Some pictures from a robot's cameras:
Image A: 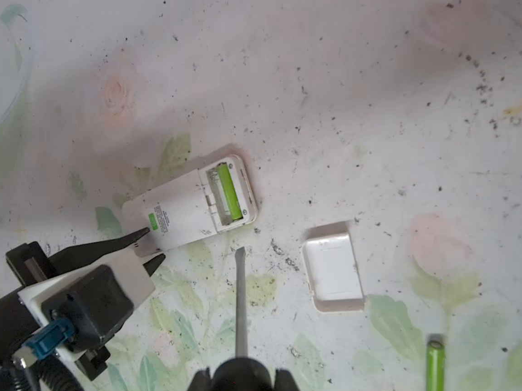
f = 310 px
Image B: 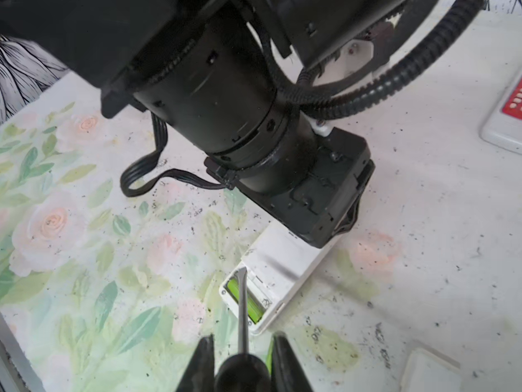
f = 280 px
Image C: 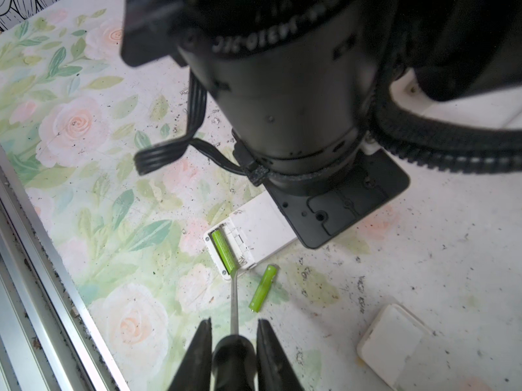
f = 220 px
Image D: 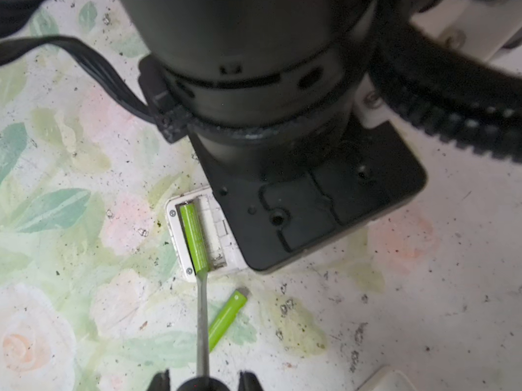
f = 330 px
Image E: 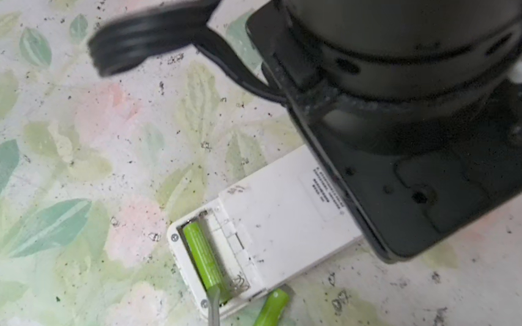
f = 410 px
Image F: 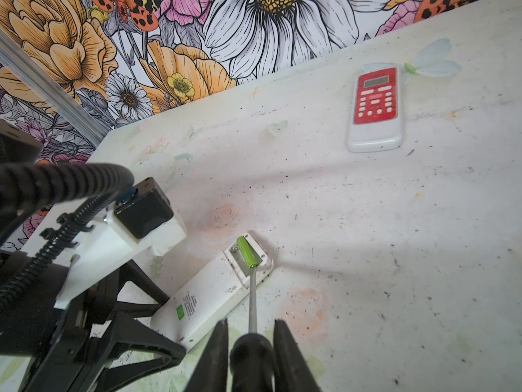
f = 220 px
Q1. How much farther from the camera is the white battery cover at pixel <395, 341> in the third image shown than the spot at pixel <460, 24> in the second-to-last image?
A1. 13cm

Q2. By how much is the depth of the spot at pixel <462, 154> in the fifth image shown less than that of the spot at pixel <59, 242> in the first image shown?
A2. 23cm

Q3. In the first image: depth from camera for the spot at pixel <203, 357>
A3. 30cm

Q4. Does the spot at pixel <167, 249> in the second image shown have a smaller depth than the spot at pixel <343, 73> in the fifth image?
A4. Nope

